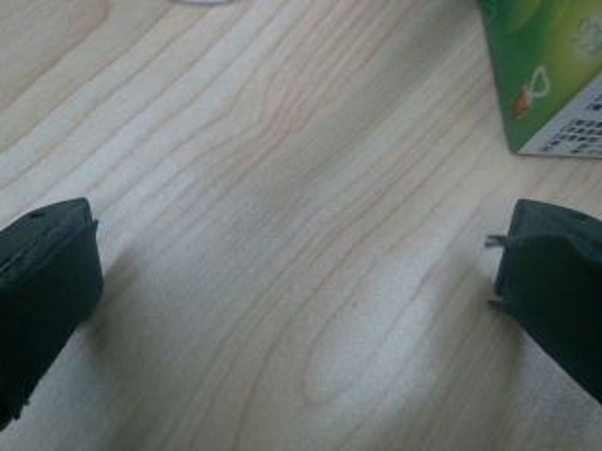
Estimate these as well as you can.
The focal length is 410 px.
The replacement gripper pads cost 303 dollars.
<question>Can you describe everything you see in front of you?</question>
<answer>I'm looking down at a pale surface with a wood-grain pattern, and my two dark gripper fingers show at the left and right edges. A green box with a small cup picture and some printed text on a white panel is partly in view at the top right. A bit of something white is just visible at the top edge, and the middle of the surface is empty.</answer>
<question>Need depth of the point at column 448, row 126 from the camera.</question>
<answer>11.5 cm</answer>
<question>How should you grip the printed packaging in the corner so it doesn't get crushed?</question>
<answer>Gently, by its opposite sides</answer>
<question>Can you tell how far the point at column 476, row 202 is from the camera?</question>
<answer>10.7 cm</answer>
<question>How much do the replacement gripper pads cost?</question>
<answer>303 dollars</answer>
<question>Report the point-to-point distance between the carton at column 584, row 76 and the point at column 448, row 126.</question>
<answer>3.1 cm</answer>
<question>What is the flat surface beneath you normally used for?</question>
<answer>It looks like a tabletop, which is used for putting things on.</answer>
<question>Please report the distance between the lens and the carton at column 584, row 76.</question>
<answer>9.1 cm</answer>
